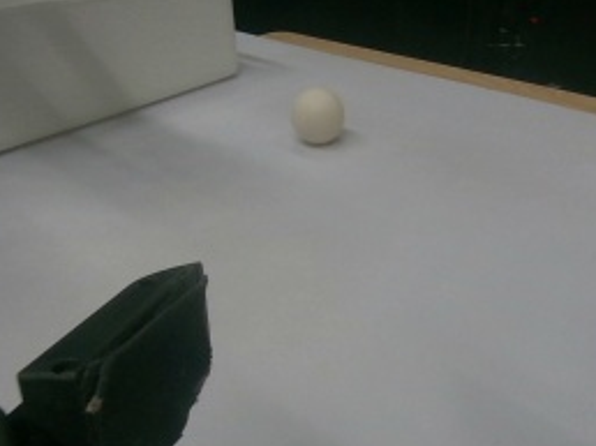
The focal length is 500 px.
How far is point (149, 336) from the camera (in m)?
0.069
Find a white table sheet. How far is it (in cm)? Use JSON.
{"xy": [430, 255], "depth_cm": 26.9}
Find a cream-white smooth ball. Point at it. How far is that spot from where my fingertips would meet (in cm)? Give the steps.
Where the fingertips would meet: pixel (410, 292), depth ~ 11.2 cm
Cream-white smooth ball: pixel (319, 109), depth ~ 35.5 cm
Ahead = object depth - fingertip depth = 35.5 - 11.2 = 24.3 cm
Right of the fingertips ~ -4.5 cm
Down from the fingertips ~ -11.5 cm
Total distance = sqrt(ahead**2 + right**2 + down**2) = sqrt(24.3**2 + (-4.5)**2 + (-11.5)**2) = 27.3 cm
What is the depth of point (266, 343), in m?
0.221
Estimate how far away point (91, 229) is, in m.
0.294
